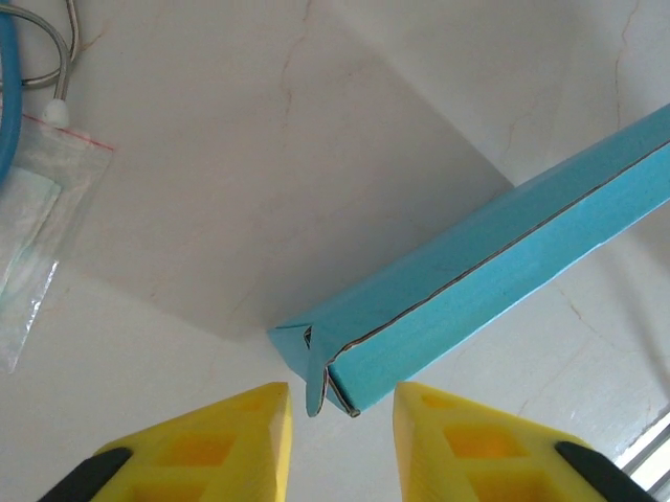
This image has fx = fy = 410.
Question: How far is the spot at pixel (154, 52) away from the spot at pixel (146, 65), in inches?
Answer: 0.4

Question: What's the z-distance of the spot at pixel (244, 408) from the camera, in inches?
Answer: 3.1

Question: Guess how far the spot at pixel (627, 364) is from the lens. In inches, please.
Answer: 12.5

Question: How far away from the viewer does the spot at pixel (146, 65) sit, in inches?
Answer: 9.1

Question: Tell me if the spot at pixel (154, 52) is nearer to the camera than 5 inches.
Answer: No.

